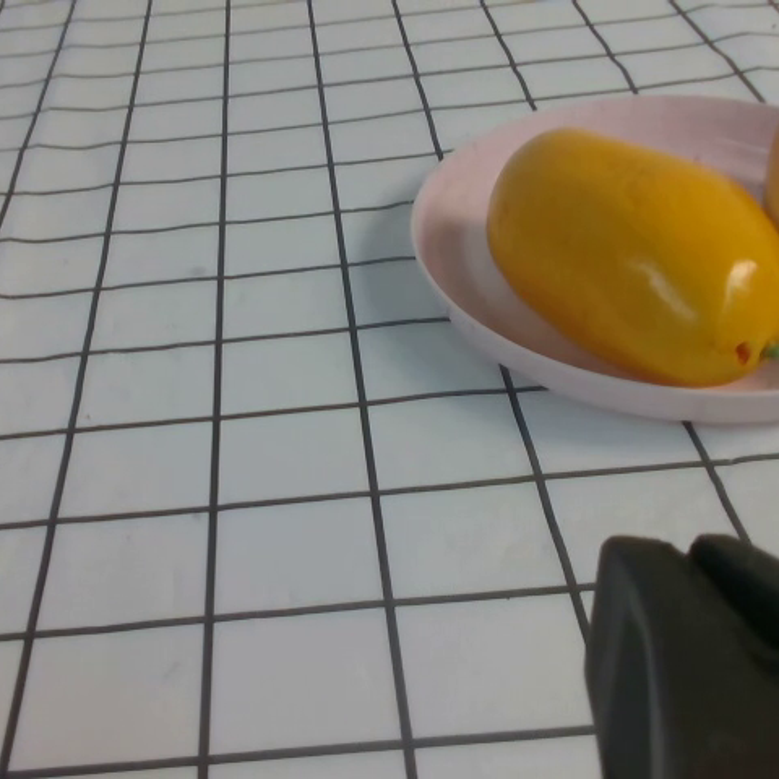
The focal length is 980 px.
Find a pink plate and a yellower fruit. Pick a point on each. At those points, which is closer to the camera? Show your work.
Pink plate: at (726, 133), depth ~ 39.9 cm
Yellower fruit: at (635, 247), depth ~ 28.6 cm
Comparison: 28.6 < 39.9
Closer: yellower fruit
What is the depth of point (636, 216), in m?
0.289
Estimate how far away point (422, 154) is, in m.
0.436
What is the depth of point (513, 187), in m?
0.329
